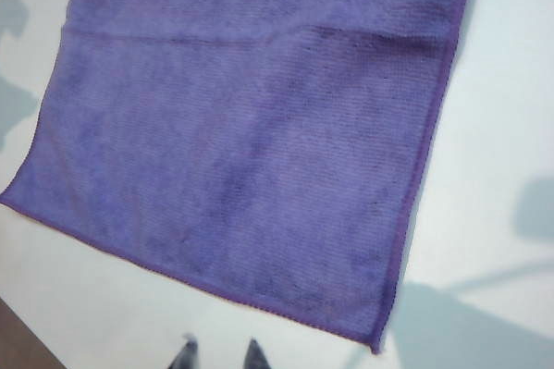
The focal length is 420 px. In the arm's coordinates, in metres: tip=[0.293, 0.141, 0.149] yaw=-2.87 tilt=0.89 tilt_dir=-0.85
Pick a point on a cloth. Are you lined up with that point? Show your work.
Cloth: at (240, 143)
Going straight down, the gripper lands at: (366, 310)
Gap right in the picture ≈ -0.070 m
Gap up in the picture ≈ 0.090 m
Picture right, in the arm's axes = (cos(yaw), sin(yaw)) = (cos(-2.87), sin(-2.87)) = (-0.963, -0.268)
Picture up, in the arm's axes = (-sin(yaw), cos(yaw)) = (0.268, -0.963)
Move = gap right × picture right + gap up × picture up = -0.070 × (-0.963, -0.268) + 0.090 × (0.268, -0.963) = (0.092, -0.068) m
Target = tip + move = (0.293, 0.141) + (0.092, -0.068) = (0.385, 0.073) m
Length of the move = √(0.092² + (-0.068)²) = 0.114 m
Lined up (within 0.02 m)? 0.114 ≥ 0.02, so no
